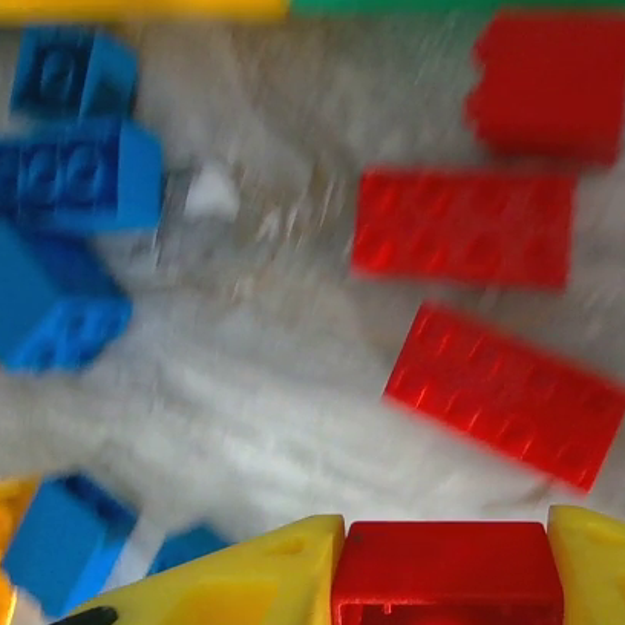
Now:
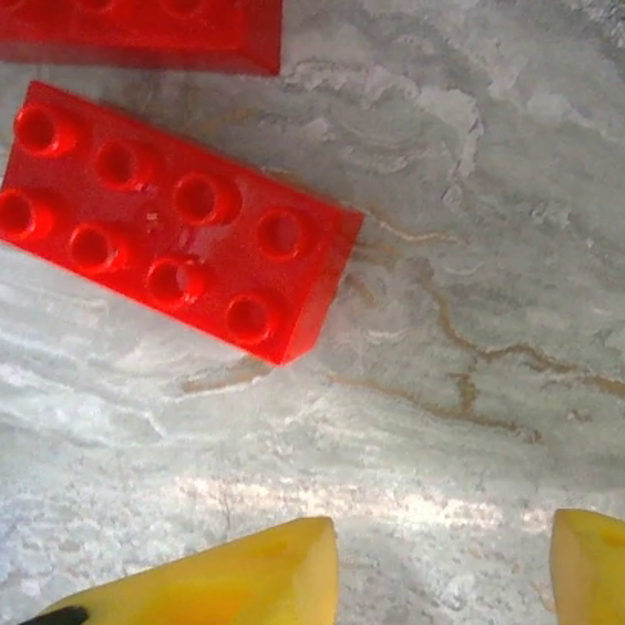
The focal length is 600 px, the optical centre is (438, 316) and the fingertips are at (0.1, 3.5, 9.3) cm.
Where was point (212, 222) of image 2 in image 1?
[538, 394]
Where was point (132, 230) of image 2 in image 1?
[487, 399]
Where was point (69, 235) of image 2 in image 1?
[447, 402]
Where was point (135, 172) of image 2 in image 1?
[495, 363]
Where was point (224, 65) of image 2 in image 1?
[536, 288]
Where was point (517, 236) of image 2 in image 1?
out of view
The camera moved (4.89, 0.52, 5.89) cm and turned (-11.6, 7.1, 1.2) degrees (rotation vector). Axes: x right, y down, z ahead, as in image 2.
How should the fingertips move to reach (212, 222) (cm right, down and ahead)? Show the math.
Match in image 1: (538, 394)
Lens distortion: small
Corrected for the turn = (538, 394) rotated by (11.6, -7.1, -1.2) degrees = (462, 270)
Parallax in x = 462 - 212 = 250 px
Pixels from centre = 462 - 438 = 24 px
Depth = (focal length * move right - pixels from centre * move ahead) / parallax = (600 * 4.89 - 24 * 5.89) / 250 = (2934 - 141.36) / 250 = 2792.64 / 250 = 11.2 cm
Right of the camera = (x - centre x) * depth / focal length = (212 - 438) * 11.2 / 600 = -4.2 cm
Down from the camera = (y - centre y) * depth / focal length = (222 - 316) * 11.2 / 600 = -1.8 cm
From the fingertips = (right, down, depth) - fingertips = (-4.2, -1.8, 11.2) - (0.1, 3.5, 9.3) = (-4.3, -5.3, 1.9) cm
Between the fingers? no
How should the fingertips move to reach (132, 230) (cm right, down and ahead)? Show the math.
Match in image 1: (487, 399)
Lens distortion: small
Corrected for the turn = (487, 399) rotated by (11.6, -7.1, -1.2) degrees = (413, 276)
Parallax in x = 413 - 132 = 281 px
Pixels from centre = 413 - 438 = -25 px
Depth = (focal length * move right - pixels from centre * move ahead) / parallax = (600 * 4.89 - (-25) * 5.89) / 281 = (2934 - (-147.25)) / 281 = 3081.25 / 281 = 11.0 cm
Right of the camera = (x - centre x) * depth / focal length = (132 - 438) * 11.0 / 600 = -5.6 cm
Down from the camera = (y - centre y) * depth / focal length = (230 - 316) * 11.0 / 600 = -1.6 cm
From the fingertips = (right, down, depth) - fingertips = (-5.6, -1.6, 11.0) - (0.1, 3.5, 9.3) = (-5.7, -5.1, 1.7) cm
Between the fingers? no
